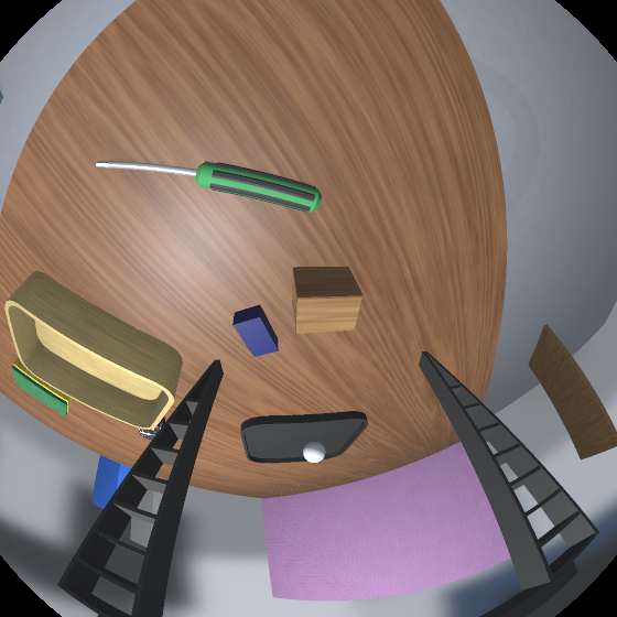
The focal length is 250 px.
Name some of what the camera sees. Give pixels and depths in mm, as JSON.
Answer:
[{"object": "screwdriver", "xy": [239, 182], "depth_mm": 115}, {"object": "sponge", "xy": [47, 391], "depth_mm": 193}, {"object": "tray", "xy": [99, 342], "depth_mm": 150}, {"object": "ball", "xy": [314, 452], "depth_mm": 372}, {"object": "block", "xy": [325, 299], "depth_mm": 146}]

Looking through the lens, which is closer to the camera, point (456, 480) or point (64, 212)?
point (64, 212)

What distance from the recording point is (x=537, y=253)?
3.157 ft

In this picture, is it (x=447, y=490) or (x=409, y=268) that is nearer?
(x=409, y=268)

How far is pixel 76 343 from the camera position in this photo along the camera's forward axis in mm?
132

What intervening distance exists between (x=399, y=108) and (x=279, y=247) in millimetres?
121

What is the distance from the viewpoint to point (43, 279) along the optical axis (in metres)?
0.126

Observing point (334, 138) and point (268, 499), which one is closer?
point (334, 138)

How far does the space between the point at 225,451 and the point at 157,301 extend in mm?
376

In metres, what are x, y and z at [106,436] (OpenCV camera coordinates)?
(-0.456, 0.290, 0.367)

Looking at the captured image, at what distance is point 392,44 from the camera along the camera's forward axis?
7.6cm

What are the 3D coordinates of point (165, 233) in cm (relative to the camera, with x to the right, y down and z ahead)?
(-9.5, -5.0, 13.9)

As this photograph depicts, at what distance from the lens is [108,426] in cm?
32.9

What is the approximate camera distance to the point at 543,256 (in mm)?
979

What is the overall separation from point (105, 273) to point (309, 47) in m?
0.209

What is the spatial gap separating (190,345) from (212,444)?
0.937 feet

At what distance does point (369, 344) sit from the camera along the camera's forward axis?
0.240 metres

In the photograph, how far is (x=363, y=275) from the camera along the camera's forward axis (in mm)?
184
